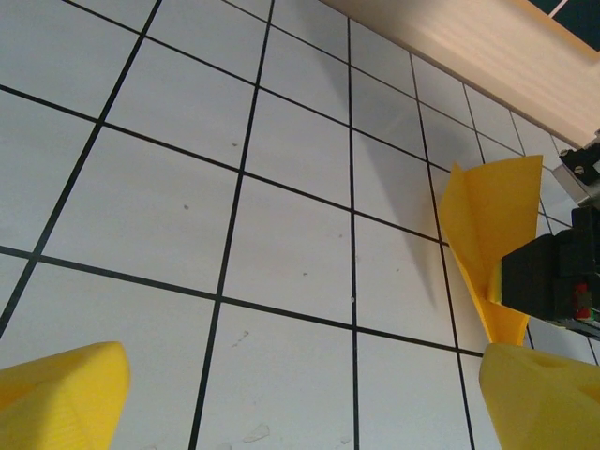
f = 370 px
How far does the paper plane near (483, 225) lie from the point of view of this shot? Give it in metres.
0.336 metres
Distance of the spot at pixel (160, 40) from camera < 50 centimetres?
yes
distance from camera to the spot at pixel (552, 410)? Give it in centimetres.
7.0 centimetres
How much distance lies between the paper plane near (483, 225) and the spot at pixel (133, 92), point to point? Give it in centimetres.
31.2 centimetres
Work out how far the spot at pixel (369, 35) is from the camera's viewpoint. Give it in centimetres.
47.4 centimetres
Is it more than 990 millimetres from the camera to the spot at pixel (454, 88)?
no
